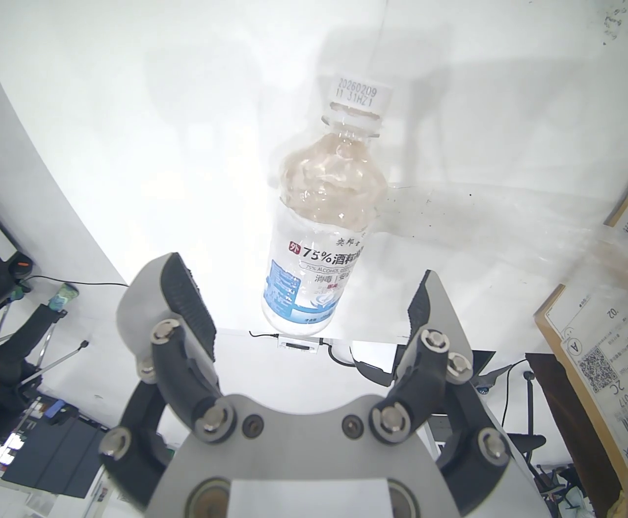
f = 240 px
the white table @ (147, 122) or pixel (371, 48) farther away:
the white table @ (147, 122)
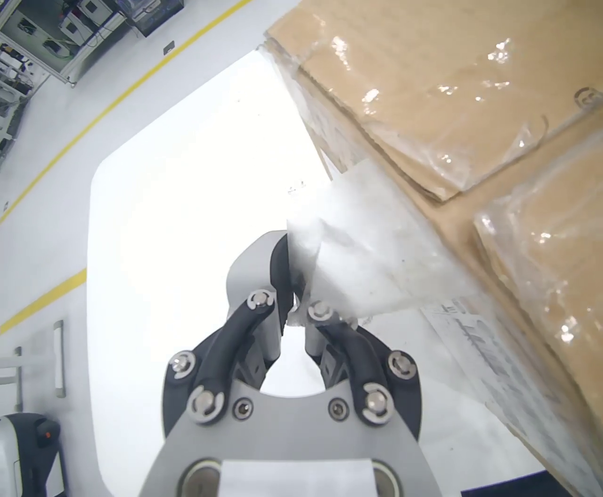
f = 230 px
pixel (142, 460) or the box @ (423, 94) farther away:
pixel (142, 460)
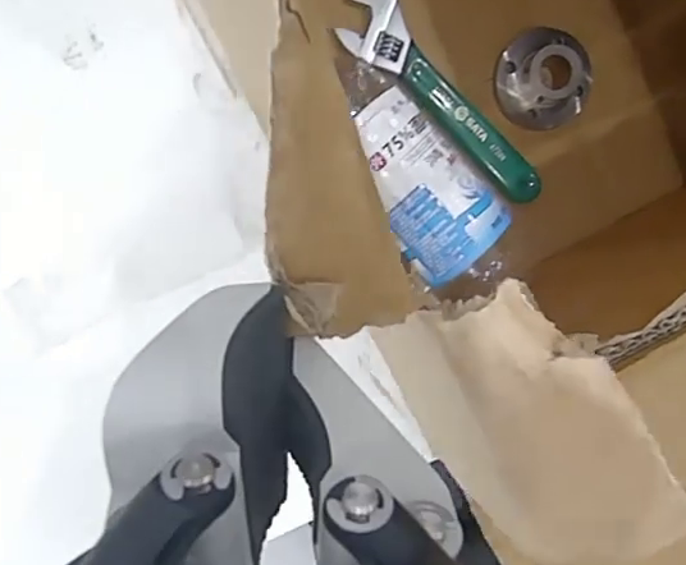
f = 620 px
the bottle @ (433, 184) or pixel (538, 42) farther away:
pixel (538, 42)
